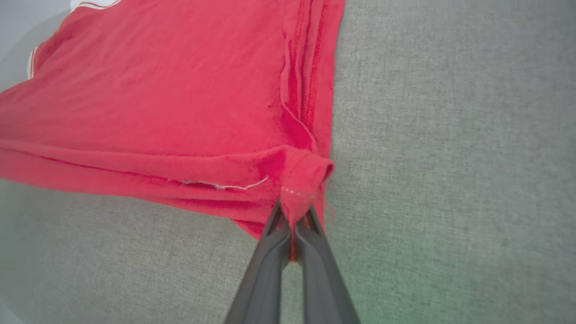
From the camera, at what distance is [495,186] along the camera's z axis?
112mm

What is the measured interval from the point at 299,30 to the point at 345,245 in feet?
0.507

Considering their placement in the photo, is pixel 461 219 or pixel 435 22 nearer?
pixel 461 219

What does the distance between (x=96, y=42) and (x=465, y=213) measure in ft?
1.253

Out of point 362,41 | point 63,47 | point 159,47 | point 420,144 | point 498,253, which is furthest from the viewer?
point 63,47

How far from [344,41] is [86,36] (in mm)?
312

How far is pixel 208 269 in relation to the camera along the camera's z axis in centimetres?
13.9

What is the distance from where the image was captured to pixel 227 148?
152 mm

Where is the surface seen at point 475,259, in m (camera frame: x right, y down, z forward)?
(0.091, 0.047, 0.104)

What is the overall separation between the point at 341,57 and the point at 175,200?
156 millimetres

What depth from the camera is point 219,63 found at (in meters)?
0.183

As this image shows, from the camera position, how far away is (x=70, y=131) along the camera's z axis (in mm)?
200

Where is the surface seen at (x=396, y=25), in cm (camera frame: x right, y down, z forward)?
(8.2, -10.3, 16.4)

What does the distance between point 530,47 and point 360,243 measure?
0.556 ft

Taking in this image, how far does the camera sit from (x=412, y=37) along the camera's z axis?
6.16 inches

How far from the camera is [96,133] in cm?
18.9

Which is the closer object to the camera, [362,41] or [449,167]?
[449,167]

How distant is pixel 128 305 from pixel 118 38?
0.263m

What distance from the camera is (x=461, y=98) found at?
0.132 m

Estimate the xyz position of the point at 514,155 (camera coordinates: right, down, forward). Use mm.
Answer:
(122, -4, 115)

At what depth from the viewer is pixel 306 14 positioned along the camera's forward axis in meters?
0.171

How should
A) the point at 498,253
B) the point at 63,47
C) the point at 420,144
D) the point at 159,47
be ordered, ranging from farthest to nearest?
1. the point at 63,47
2. the point at 159,47
3. the point at 420,144
4. the point at 498,253
